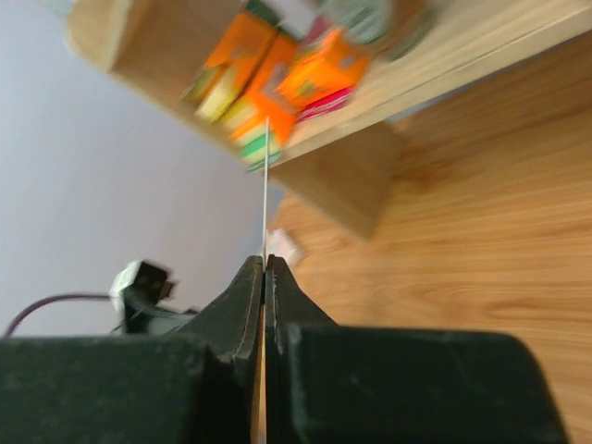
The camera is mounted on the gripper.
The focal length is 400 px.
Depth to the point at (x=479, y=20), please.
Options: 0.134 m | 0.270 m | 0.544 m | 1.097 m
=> 0.270 m
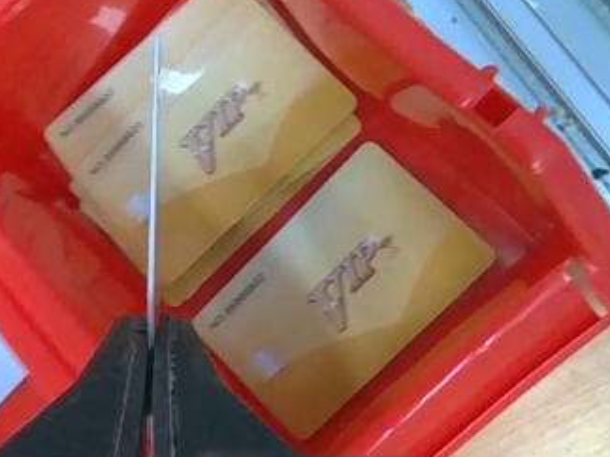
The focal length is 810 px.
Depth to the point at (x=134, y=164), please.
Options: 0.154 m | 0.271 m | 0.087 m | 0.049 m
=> 0.271 m
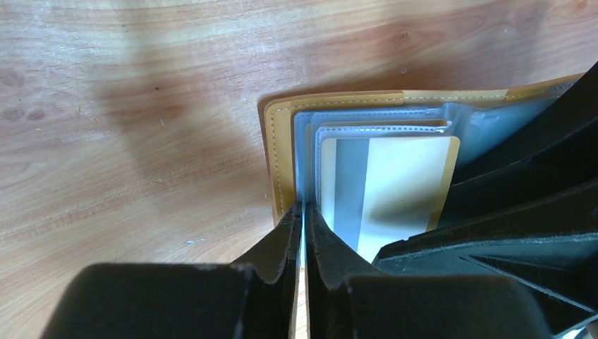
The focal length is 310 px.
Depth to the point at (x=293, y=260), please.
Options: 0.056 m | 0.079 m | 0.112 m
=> 0.079 m
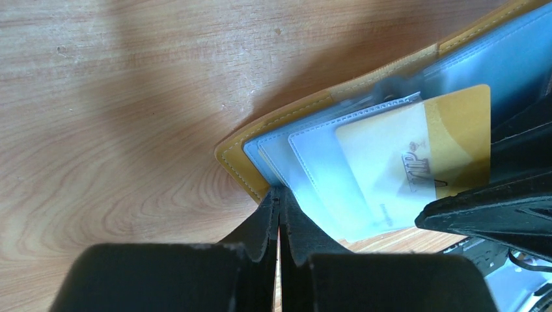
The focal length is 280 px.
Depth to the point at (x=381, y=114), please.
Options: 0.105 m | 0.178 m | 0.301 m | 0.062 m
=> 0.105 m
